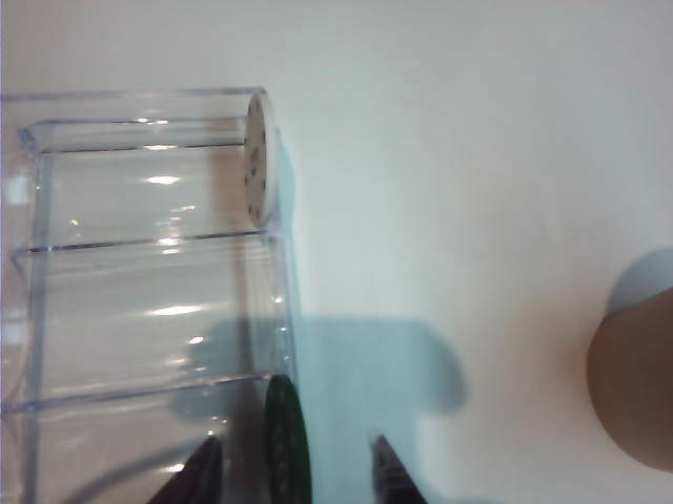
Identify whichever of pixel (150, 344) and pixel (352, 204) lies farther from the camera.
Pixel (352, 204).

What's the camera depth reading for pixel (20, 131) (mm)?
156 mm.

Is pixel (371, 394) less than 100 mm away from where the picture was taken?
No.

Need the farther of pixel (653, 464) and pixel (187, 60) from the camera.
Pixel (187, 60).

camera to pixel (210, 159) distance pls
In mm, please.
162 mm.

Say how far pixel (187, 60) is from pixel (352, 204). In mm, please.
81 mm.

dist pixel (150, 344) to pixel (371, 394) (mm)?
67 mm.

